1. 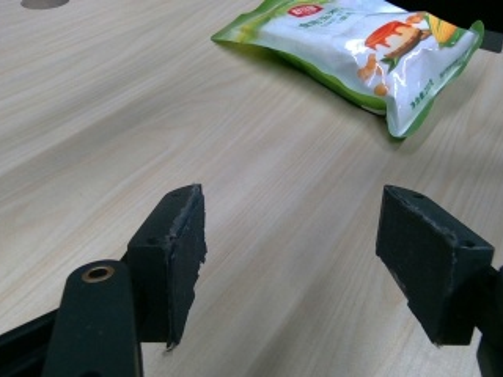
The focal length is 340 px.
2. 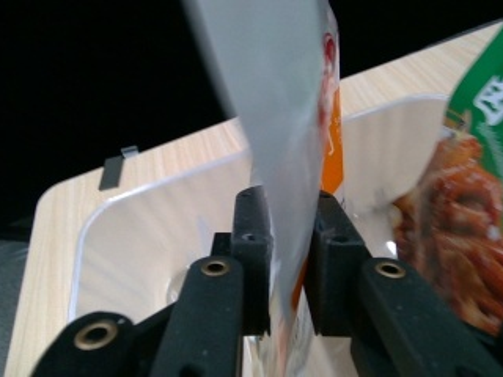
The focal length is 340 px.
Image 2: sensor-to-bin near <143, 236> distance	231 millimetres.
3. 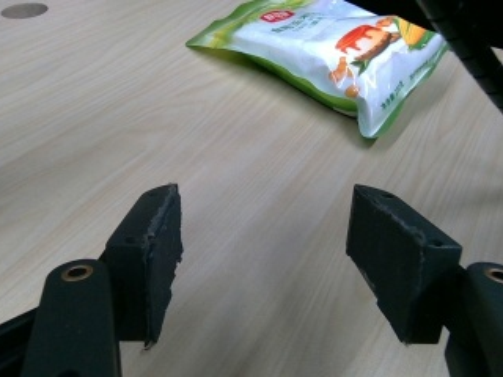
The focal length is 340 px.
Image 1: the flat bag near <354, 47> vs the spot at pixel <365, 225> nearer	The spot at pixel <365, 225>.
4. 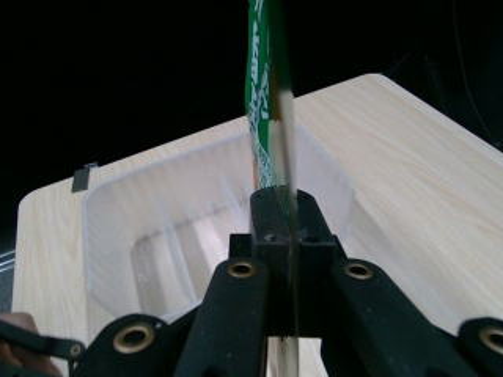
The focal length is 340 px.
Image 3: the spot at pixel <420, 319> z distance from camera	77 millimetres.
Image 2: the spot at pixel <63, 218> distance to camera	342 millimetres.
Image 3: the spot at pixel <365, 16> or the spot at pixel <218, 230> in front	The spot at pixel <218, 230>.
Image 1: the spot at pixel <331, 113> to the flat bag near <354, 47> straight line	52 millimetres.
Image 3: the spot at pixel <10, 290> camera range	158 millimetres.
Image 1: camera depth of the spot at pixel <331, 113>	258 millimetres.
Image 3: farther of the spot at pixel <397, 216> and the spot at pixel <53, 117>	The spot at pixel <53, 117>.
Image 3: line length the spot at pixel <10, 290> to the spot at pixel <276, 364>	130 millimetres.
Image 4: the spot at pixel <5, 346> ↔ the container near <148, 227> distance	221 millimetres.
